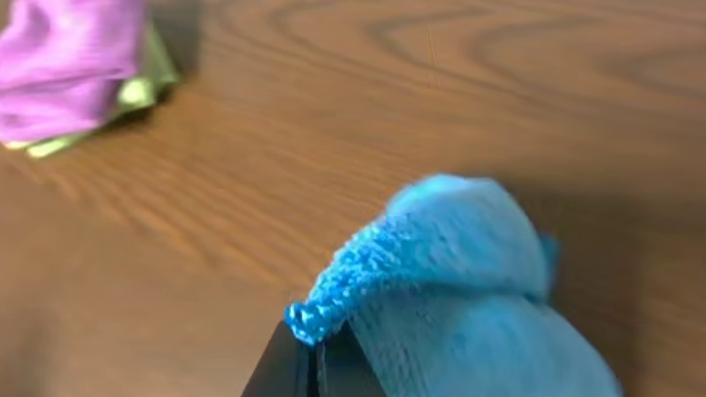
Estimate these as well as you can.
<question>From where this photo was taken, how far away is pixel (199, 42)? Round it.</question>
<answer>53 cm</answer>
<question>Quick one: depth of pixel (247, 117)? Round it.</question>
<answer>46 cm</answer>
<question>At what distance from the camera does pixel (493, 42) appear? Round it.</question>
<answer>42 cm</answer>
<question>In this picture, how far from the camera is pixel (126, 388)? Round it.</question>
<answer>38 cm</answer>
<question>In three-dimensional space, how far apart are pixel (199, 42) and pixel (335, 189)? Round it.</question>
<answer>25 cm</answer>
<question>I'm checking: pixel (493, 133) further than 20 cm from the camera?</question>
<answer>Yes</answer>
